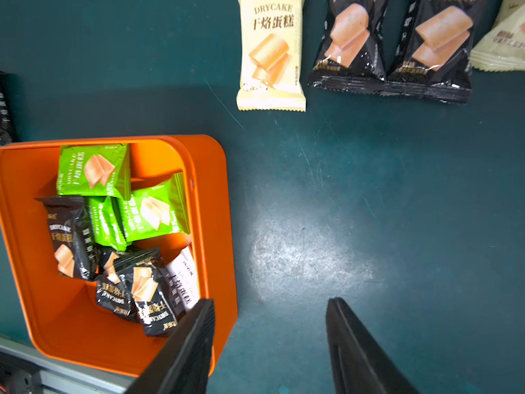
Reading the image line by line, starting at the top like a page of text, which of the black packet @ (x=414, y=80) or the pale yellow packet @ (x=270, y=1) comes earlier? the pale yellow packet
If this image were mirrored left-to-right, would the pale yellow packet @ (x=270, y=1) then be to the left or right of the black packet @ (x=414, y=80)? right
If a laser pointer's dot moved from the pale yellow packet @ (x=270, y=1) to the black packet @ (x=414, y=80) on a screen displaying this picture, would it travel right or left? right
